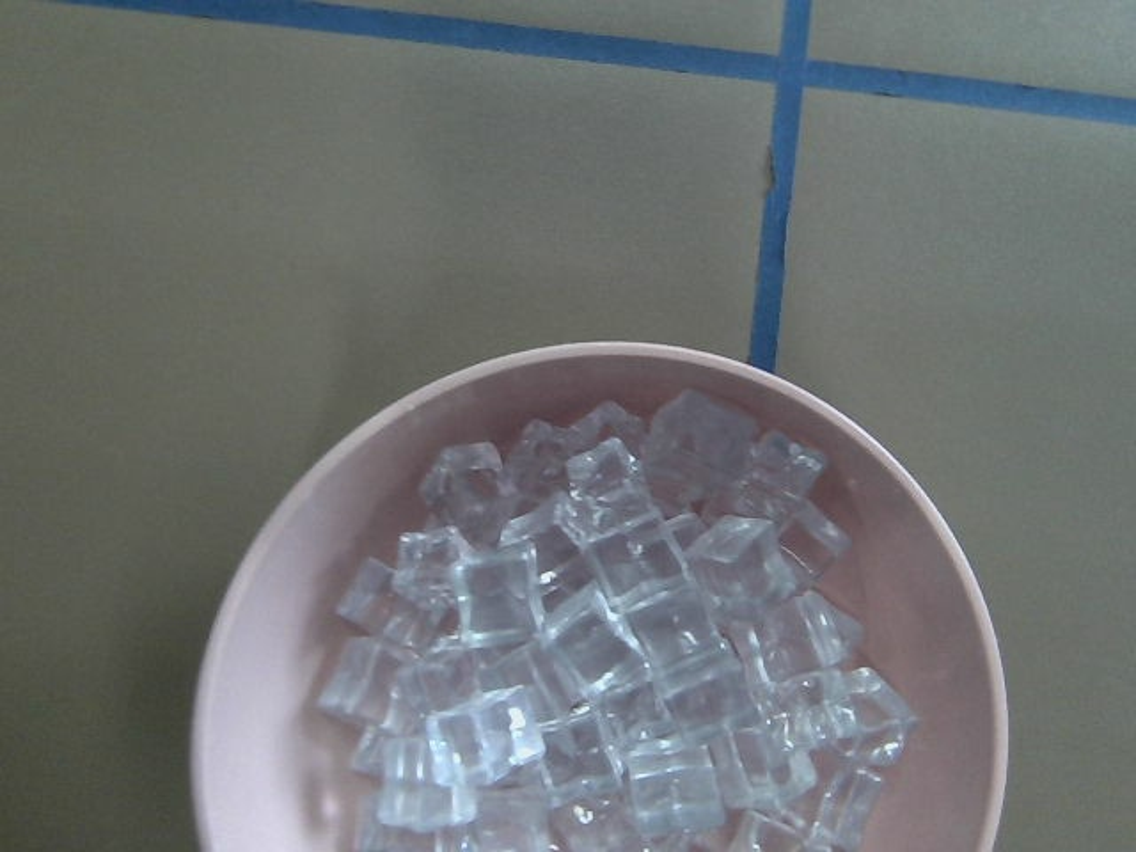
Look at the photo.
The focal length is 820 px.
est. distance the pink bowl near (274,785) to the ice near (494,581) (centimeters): 8.3
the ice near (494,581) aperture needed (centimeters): 2.3
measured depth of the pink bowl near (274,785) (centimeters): 22.7
